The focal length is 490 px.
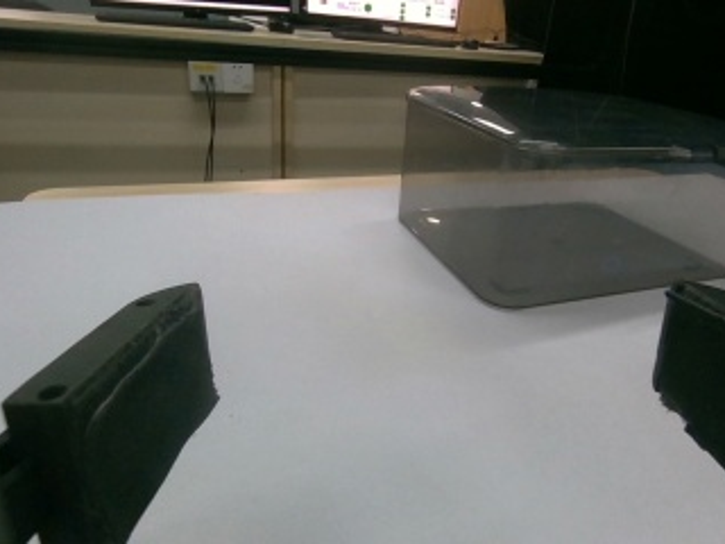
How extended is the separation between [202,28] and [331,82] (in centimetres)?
38.7

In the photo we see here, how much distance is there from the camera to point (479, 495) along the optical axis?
0.181 metres

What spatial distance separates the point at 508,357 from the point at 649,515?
9.6 cm

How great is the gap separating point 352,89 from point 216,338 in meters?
1.428

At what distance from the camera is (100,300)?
279 mm

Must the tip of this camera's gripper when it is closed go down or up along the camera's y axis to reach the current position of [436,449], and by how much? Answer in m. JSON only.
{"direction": "down", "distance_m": 0.065}

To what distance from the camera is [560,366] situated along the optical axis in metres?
0.251

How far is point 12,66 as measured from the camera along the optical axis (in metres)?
1.192

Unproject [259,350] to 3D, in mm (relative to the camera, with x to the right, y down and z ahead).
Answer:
(-51, 39, 248)

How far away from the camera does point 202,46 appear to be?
1299mm

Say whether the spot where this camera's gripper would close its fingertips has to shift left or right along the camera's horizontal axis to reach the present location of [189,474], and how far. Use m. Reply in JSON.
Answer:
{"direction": "left", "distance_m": 0.078}

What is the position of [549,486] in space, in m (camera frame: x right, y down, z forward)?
(0.072, 0.083, 0.186)

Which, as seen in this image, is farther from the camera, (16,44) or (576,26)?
(576,26)

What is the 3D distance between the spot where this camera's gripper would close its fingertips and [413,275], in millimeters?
216

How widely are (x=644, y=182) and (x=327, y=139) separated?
1400mm

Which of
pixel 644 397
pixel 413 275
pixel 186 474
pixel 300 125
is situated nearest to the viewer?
pixel 186 474

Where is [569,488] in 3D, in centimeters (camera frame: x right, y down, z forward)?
(8.0, 8.4, 18.6)

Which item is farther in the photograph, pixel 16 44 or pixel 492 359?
pixel 16 44

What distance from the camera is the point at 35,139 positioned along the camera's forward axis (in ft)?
4.201

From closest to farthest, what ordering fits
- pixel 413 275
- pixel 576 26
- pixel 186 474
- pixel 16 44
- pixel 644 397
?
pixel 186 474, pixel 644 397, pixel 413 275, pixel 16 44, pixel 576 26

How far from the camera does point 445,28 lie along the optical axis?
1.831 m

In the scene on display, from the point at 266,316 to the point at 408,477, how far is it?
125 mm

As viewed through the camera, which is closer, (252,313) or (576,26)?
(252,313)

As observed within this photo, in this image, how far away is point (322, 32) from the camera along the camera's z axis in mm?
1610

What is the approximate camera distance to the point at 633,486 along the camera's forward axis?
0.188m

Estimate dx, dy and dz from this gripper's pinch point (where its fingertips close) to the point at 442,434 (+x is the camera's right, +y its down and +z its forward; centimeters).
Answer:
(2.0, 6.1, 9.4)

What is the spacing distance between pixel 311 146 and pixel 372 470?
1.491m
